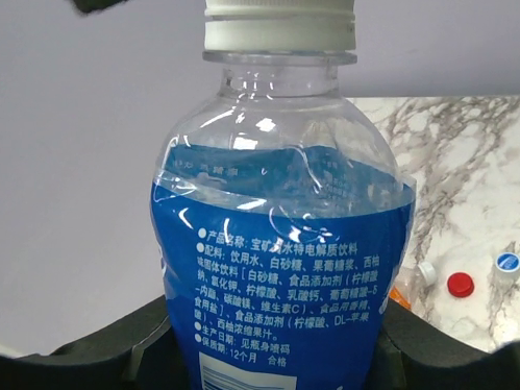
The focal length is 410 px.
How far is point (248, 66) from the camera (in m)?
0.084
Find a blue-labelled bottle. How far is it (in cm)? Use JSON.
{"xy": [281, 201], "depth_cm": 7.7}
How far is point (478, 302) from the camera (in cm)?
50.3
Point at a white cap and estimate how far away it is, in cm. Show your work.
Location: (264, 6)
Opposite edges: (207, 7), (352, 7)
Span in pixels = 352 - 207 = 145 px
Real span: about 2.9 cm
Depth = focal length * real span / span in pixels = 410 * 2.9 / 145 = 8.2 cm
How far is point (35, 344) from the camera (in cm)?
58.4
